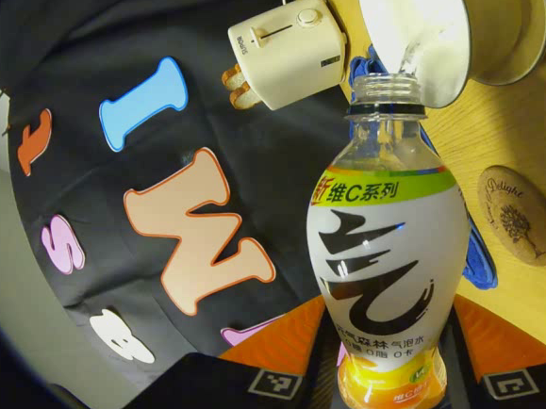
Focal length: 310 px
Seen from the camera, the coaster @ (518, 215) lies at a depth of 146 millimeters.
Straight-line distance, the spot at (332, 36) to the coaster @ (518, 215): 356 millimeters.
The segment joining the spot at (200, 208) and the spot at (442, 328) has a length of 679 millimeters.
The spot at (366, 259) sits 82 millimeters from the camera.
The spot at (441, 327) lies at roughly 94 millimeters from the camera.
